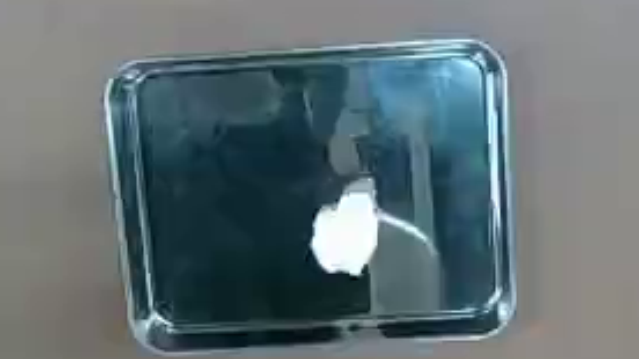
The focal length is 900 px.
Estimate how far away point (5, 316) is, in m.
0.631
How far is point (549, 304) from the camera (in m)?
0.625
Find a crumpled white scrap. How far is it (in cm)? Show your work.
Position in the image: (346, 232)
Opposite edges: (339, 272), (352, 183)
Apparent size = sqrt((352 - 339)**2 + (272 - 183)**2) = 90 px
True size ~ 6.3 cm
Distance = focal length * true size / apparent size = 900 * 6.3 / 90 = 63.0 cm
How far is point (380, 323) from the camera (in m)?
0.623
